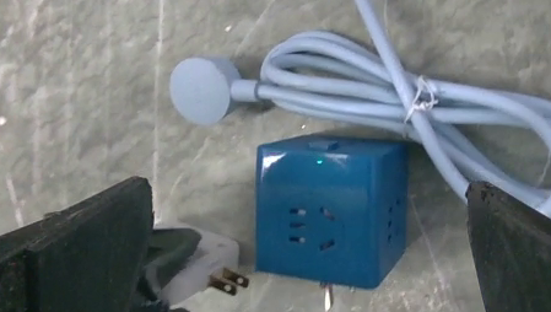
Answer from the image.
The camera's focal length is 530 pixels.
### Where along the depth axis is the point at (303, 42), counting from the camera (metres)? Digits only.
0.275

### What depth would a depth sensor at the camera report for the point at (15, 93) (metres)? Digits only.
0.397

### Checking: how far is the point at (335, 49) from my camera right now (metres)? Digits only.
0.266

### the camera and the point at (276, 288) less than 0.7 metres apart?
yep

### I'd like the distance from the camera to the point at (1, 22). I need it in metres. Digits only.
0.394

